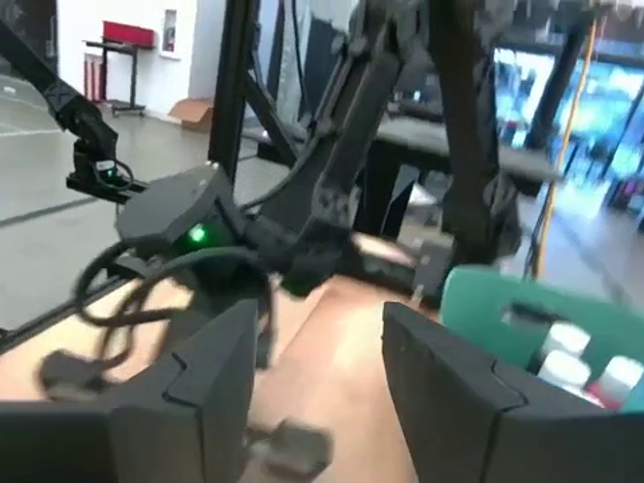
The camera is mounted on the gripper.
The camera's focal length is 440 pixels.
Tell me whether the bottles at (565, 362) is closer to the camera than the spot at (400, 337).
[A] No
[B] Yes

[A]

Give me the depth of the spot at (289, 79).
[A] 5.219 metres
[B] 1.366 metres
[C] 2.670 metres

[A]

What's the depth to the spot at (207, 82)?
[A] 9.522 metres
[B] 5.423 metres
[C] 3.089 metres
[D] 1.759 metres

[B]

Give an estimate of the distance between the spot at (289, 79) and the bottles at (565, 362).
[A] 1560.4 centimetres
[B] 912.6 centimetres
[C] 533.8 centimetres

[C]

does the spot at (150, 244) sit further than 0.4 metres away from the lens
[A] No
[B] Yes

[A]

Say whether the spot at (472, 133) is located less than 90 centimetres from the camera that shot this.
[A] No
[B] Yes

[B]

